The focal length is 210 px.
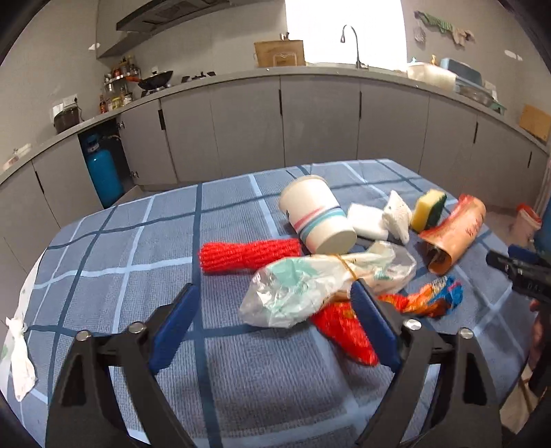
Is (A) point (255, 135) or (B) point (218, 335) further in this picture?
(A) point (255, 135)

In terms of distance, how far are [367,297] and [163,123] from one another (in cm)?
154.3

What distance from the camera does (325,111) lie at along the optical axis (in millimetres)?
998

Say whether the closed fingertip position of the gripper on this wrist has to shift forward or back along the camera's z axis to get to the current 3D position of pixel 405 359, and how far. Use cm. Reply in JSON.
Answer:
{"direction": "back", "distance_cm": 8.1}

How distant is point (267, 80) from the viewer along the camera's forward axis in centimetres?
94.7

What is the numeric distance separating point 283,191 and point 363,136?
1.030 m

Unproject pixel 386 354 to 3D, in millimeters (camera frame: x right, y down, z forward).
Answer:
(44, 49, 62)

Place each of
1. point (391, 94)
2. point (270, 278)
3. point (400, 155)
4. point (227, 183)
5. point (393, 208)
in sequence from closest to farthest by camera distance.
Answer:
point (270, 278) → point (393, 208) → point (227, 183) → point (391, 94) → point (400, 155)

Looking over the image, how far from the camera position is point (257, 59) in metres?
1.206

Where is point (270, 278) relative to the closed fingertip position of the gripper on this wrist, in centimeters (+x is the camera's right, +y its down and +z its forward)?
(-0.2, 0.6, 3.1)

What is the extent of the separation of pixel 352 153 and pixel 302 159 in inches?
11.86

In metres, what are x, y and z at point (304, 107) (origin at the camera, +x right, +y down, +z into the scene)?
(0.171, -0.639, 1.005)

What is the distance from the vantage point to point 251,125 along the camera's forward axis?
3.696 feet

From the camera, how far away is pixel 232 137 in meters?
1.195

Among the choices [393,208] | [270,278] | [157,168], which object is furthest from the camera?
[157,168]

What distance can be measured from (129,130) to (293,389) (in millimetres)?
1804

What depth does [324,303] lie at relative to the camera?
156 mm

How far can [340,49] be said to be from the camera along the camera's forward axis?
3.638 feet

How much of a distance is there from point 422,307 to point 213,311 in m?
0.198

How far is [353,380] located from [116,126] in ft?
6.431

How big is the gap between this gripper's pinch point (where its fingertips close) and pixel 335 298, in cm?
6.2

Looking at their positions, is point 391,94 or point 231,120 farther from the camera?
point 231,120

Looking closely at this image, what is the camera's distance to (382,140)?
3.331 feet

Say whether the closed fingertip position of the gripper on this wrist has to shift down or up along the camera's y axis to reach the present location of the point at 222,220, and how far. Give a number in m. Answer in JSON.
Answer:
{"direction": "up", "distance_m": 0.044}

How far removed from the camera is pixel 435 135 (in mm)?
887

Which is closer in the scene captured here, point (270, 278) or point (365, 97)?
point (270, 278)

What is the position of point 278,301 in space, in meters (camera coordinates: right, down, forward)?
(0.004, 0.055, 0.150)
